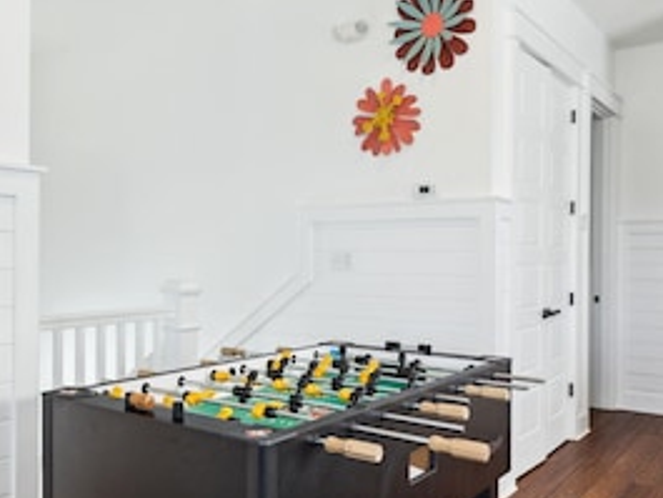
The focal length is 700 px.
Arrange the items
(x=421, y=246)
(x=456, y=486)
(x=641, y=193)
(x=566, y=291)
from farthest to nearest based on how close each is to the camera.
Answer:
(x=641, y=193) > (x=566, y=291) > (x=421, y=246) > (x=456, y=486)

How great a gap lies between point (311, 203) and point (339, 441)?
258 cm

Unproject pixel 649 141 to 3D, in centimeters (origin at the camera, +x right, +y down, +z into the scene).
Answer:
(232, -79, 541)

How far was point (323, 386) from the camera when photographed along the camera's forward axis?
194 cm

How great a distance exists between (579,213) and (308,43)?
2.04 meters

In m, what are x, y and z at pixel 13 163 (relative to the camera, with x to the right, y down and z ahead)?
(-1.00, -0.27, 2.13)

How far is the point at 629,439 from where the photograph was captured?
4605 mm

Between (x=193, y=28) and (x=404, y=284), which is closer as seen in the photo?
(x=404, y=284)

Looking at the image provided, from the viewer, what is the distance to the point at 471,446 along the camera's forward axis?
148 cm

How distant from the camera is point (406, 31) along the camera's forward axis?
11.7 ft

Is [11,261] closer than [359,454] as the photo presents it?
No

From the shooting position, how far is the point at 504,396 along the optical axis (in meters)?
2.05

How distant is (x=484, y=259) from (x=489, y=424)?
1272mm

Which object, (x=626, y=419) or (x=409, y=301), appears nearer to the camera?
(x=409, y=301)

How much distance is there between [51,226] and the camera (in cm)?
530

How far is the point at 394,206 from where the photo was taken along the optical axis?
360 centimetres

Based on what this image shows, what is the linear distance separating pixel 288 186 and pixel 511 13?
4.77 feet

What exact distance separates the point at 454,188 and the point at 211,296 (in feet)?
5.65

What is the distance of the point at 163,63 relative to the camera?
4.70 metres

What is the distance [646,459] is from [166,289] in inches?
115

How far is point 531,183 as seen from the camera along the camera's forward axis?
3.88 meters

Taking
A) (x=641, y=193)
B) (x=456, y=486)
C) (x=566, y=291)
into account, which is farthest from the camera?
(x=641, y=193)

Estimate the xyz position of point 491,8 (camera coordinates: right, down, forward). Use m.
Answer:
(0.72, -1.11, 3.34)
